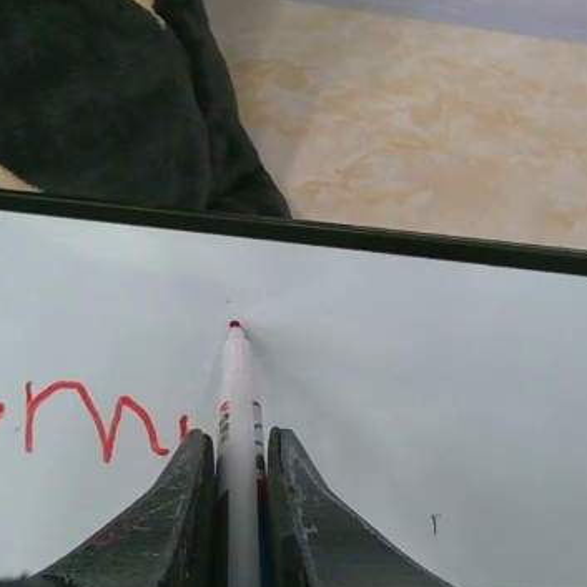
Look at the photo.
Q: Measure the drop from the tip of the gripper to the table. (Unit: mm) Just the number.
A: 201
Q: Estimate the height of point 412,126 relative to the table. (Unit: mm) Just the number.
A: 0
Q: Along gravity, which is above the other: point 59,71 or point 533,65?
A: point 59,71
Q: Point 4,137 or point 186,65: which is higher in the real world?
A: point 4,137
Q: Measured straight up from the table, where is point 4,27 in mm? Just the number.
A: 144
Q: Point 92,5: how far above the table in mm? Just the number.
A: 133
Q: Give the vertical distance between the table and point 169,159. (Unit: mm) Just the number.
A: 65
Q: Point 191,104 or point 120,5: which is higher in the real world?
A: point 120,5
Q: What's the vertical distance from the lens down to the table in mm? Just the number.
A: 340
